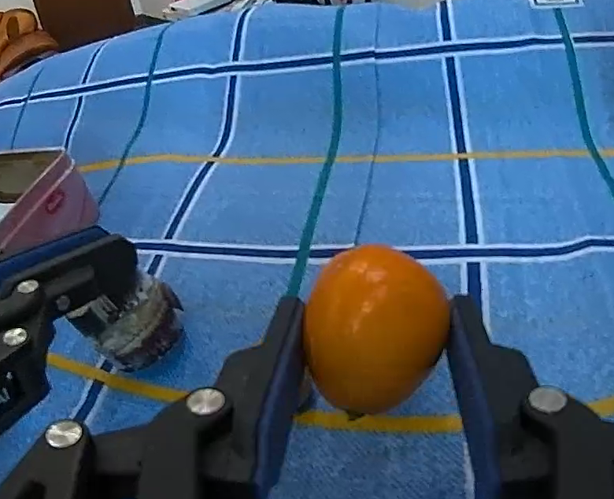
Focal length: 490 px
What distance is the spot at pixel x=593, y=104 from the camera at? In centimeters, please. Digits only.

24.2

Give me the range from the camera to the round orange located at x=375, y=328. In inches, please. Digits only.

4.0

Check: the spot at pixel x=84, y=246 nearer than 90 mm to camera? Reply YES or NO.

NO

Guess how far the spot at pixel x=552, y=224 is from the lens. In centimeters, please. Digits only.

19.9

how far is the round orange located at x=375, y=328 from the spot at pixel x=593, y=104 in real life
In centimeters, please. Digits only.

23.2

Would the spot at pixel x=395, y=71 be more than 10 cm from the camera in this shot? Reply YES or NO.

YES

